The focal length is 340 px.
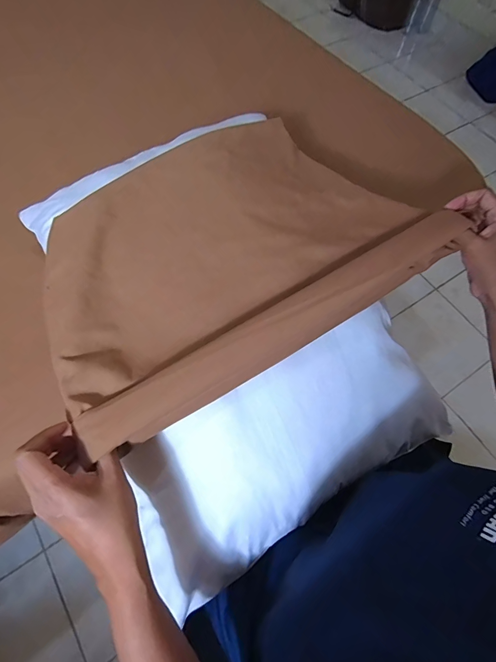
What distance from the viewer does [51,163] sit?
2.564 ft

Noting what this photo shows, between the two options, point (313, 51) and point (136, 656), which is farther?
point (313, 51)

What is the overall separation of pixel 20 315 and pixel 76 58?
1.934 ft

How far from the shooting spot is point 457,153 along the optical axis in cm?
70.6

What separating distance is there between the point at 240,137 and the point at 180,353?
34.4 cm

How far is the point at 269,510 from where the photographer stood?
361mm

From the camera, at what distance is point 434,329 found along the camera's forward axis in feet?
3.726

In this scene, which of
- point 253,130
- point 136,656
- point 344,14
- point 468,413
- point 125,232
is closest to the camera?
point 136,656

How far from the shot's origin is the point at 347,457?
38.9 cm

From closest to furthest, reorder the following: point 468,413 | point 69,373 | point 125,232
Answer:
point 69,373
point 125,232
point 468,413

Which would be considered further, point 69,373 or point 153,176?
point 153,176

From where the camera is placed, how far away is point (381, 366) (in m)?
0.429

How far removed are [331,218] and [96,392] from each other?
35.4 cm

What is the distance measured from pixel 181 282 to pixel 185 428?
0.170 m

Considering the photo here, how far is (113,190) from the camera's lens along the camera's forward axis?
1.530 ft

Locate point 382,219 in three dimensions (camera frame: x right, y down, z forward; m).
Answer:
(0.179, -0.148, 0.452)

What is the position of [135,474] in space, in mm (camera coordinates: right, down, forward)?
(-124, 159, 374)

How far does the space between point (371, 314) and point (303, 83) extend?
0.738m

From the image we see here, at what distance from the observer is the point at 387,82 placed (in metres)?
1.669

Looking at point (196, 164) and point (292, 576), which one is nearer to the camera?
point (292, 576)

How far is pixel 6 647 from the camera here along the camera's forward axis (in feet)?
2.588

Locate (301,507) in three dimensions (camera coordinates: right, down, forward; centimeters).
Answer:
(5.9, 19.5, 37.3)

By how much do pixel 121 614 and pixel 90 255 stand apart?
1.205ft
